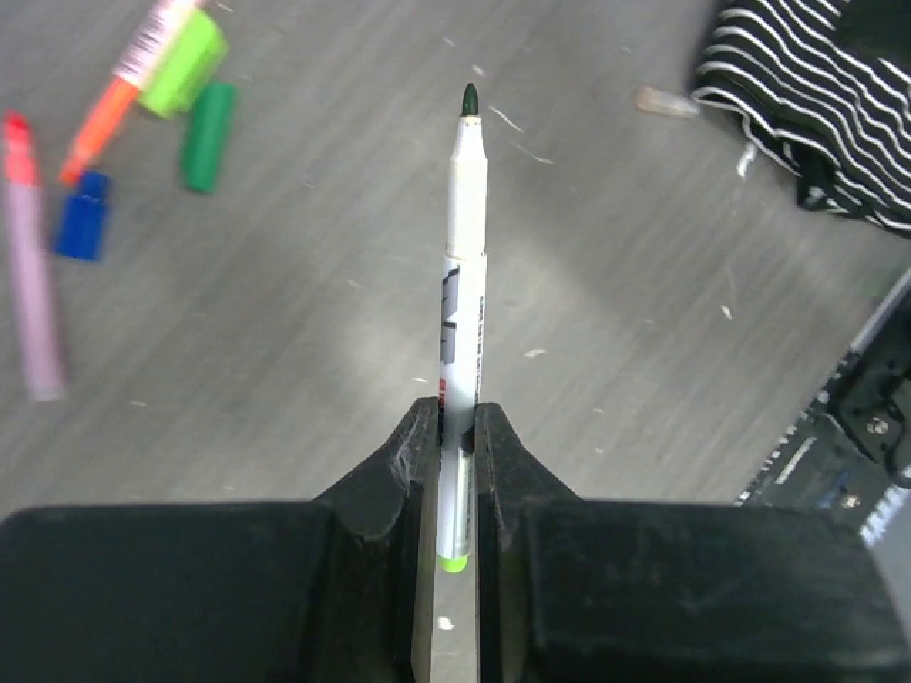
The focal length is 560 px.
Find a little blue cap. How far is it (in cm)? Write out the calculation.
Position in the image: (80, 235)
Edges: (76, 258), (93, 172)
Apparent span = sqrt((93 - 76)^2 + (258 - 172)^2) = 88 px
Physical span ≈ 3.3 cm
Distance from the camera = focal length * physical span / apparent span = 560 * 3.3 / 88 = 21.0 cm
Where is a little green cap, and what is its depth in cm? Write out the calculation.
Position in the image: (209, 121)
Edges: (193, 188), (220, 83)
Apparent span = sqrt((220 - 193)^2 + (188 - 83)^2) = 108 px
Physical span ≈ 4.1 cm
Distance from the camera = focal length * physical span / apparent span = 560 * 4.1 / 108 = 21.3 cm
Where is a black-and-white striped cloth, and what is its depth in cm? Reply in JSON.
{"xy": [820, 106], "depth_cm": 29.8}
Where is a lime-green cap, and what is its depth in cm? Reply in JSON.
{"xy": [197, 50], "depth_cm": 20.9}
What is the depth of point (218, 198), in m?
0.23
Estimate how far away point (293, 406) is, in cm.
25.0
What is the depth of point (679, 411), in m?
0.32
